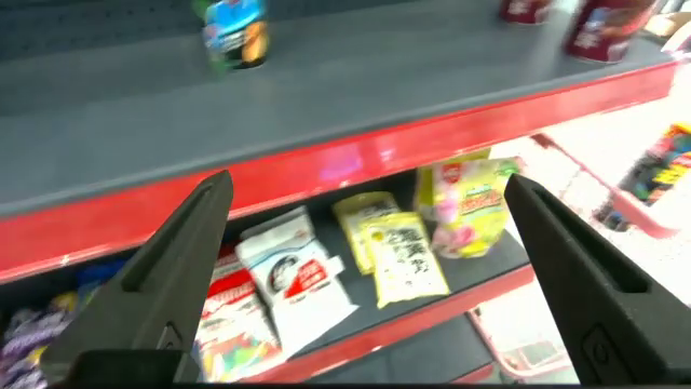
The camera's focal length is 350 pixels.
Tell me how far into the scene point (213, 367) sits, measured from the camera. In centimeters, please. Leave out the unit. 54.6
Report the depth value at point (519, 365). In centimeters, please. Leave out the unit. 94.0
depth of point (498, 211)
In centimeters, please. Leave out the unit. 64.4
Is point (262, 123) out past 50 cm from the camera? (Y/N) N.
